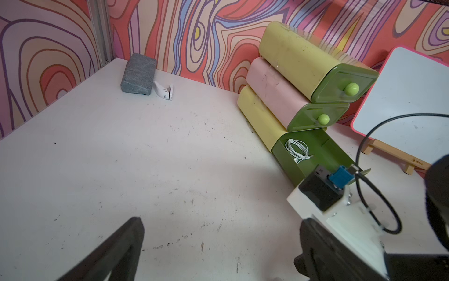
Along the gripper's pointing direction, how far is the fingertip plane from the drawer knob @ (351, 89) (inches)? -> ~9.7 inches
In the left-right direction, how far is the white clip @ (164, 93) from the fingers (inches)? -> left 6.3 inches
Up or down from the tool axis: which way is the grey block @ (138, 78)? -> up
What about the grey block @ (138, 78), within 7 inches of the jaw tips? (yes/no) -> no
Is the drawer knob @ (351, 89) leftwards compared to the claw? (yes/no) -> no
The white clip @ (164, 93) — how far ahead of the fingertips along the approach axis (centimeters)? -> ~35.8 centimeters
